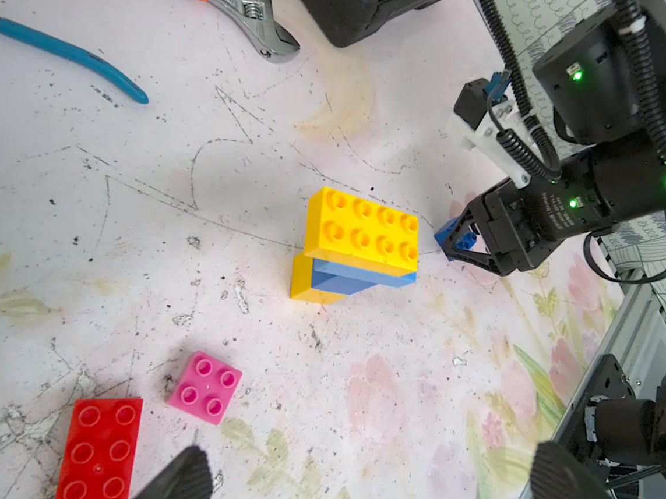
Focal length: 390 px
> To grasp the pink brick near column 205, row 389, what opening width is needed, in centimetres?
Approximately 3.2 centimetres.
> What's nearer the camera in this picture, the pink brick near column 205, row 389 or the red brick near column 96, row 473?
The red brick.
> Distance of the part-built spoon from the lens, in centimetres?
Approximately 20.8 centimetres.
